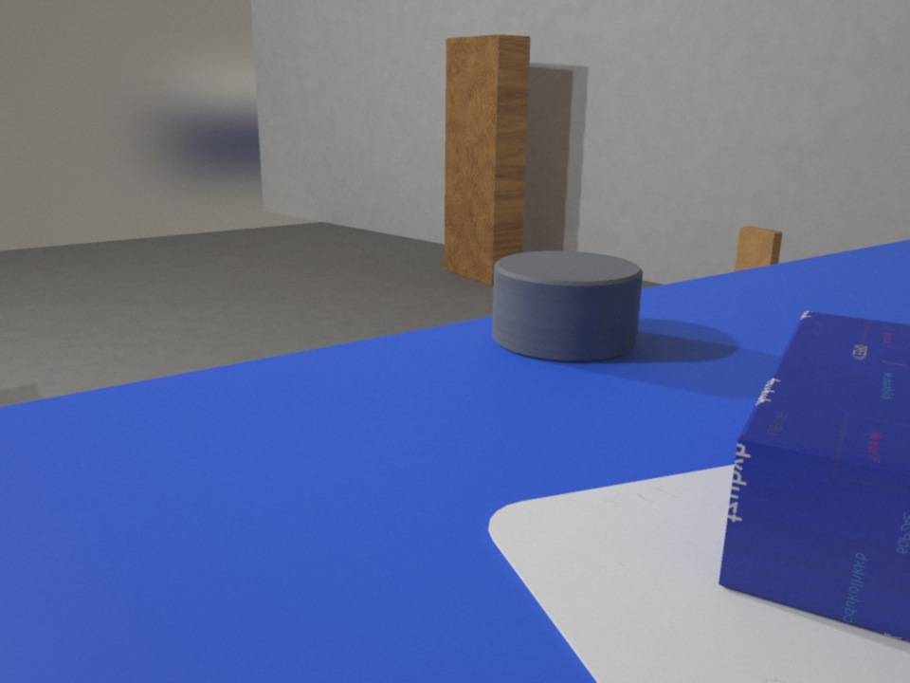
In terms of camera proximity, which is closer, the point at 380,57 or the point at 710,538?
the point at 710,538

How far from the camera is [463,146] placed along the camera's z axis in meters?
3.33

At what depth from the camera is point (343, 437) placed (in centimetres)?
18.3

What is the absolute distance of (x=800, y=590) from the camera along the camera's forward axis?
0.12 meters

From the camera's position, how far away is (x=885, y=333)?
0.561 feet

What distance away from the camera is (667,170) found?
3283 millimetres

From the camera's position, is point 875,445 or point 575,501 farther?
point 575,501

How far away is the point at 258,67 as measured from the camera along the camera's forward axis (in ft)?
16.14

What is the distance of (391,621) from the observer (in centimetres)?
12.0

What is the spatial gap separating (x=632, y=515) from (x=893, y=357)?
61 millimetres

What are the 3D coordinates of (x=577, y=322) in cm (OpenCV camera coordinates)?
(3.6, -0.6, 22.9)

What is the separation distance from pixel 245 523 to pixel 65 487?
41 mm

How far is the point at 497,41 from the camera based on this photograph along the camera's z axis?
3039 mm

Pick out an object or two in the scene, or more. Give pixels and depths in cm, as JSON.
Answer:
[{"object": "cylinder", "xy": [566, 305], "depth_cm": 22.8}]

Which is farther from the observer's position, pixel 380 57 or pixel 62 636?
pixel 380 57

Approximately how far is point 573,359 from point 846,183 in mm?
3004

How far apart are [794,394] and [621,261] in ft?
0.40

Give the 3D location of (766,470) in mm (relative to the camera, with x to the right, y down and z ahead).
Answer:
(47, 19, 119)
